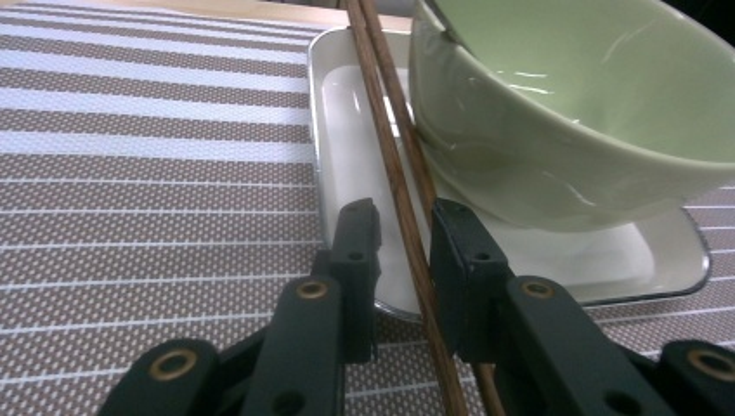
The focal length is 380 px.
Of the white dish at x=347, y=104 and point x=416, y=165, the more remote from the camera is the white dish at x=347, y=104.
From where the picture was taken, point x=28, y=158 is about 13 cm away.
From the camera's viewpoint, the farther of point x=214, y=196 and point x=94, y=333 is point x=214, y=196.
The distance between the lens and point x=574, y=224 is 12 cm.
How much farther point x=252, y=162 is than point x=240, y=361 from the camera: 8 cm.
distance from point x=252, y=162 to the white dish at x=347, y=104 is roughly 6 cm
